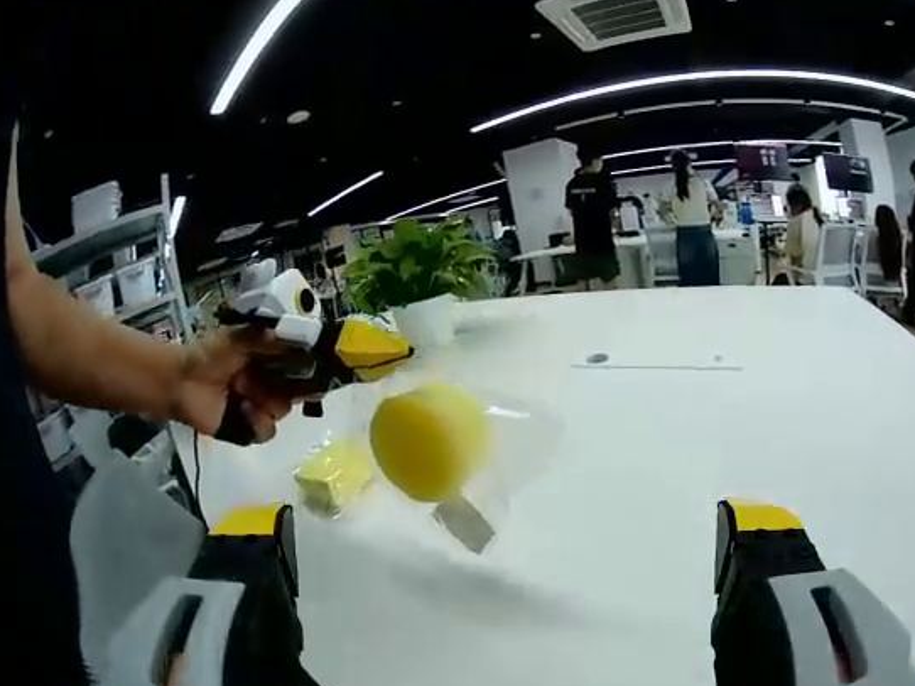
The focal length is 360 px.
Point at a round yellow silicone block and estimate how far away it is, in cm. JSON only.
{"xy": [429, 430], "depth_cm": 18.8}
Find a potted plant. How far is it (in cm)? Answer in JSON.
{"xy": [411, 261], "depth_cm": 74.0}
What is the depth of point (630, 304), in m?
0.916
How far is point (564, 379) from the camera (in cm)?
56.5
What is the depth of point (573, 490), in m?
0.320
